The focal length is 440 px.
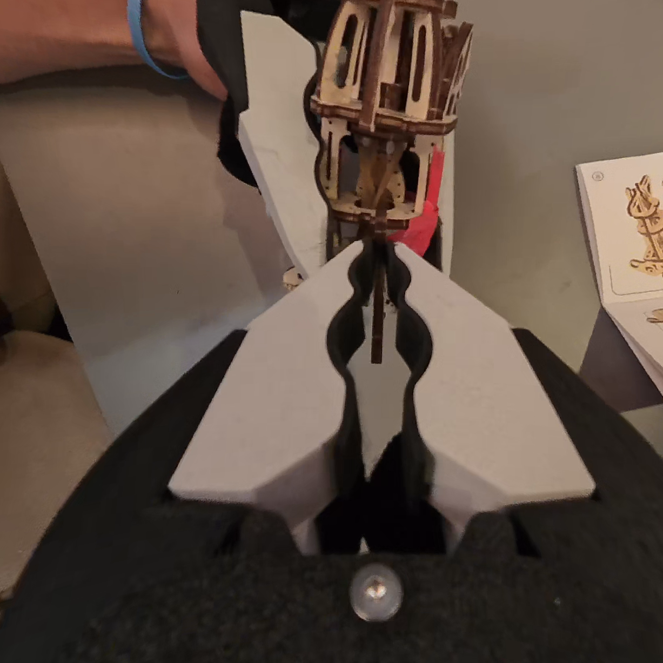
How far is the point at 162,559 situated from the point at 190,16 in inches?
10.16

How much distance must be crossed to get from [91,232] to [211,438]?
285 mm

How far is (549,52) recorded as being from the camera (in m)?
0.253

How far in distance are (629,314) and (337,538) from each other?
210mm

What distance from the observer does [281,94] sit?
0.144 metres

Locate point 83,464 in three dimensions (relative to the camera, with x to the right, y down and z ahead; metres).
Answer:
(-0.170, 0.091, 0.342)

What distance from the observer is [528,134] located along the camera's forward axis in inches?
10.05

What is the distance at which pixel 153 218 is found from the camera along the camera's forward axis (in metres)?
0.302

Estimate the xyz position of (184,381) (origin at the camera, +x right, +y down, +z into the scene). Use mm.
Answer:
(-27, 9, 88)

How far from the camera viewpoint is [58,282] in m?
0.313

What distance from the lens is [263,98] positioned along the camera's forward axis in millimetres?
142

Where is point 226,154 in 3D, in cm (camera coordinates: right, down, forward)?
(-4.4, -7.7, 18.7)

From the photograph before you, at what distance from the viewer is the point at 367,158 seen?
13.3 cm

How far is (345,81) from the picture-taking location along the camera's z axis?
0.396 ft

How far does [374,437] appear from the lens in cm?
27.0
